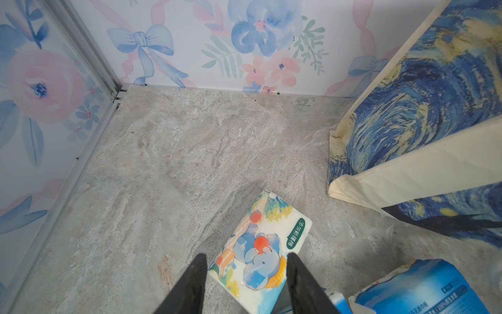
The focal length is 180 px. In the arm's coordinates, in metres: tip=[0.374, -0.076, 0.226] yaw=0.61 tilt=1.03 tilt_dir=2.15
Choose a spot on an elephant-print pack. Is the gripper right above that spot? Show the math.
Elephant-print pack: pixel (260, 245)
Going straight down, the gripper lands at: (241, 270)
Offset right in the picture ≈ 0.025 m
Offset up in the picture ≈ 0.027 m
Picture right, in the arm's axes = (cos(yaw), sin(yaw)) = (cos(0.61), sin(0.61)) = (0.820, 0.573)
Picture up, in the arm's axes = (-sin(yaw), cos(yaw)) = (-0.573, 0.820)
Move = offset right × picture right + offset up × picture up = 0.025 × (0.820, 0.573) + 0.027 × (-0.573, 0.820) = (0.005, 0.036) m
Target = tip + move = (0.374, -0.076) + (0.005, 0.036) = (0.379, -0.040) m
Length of the move = √(0.005² + 0.036²) = 0.036 m
Lined up (within 0.02 m)? 0.036 ≥ 0.02, so no
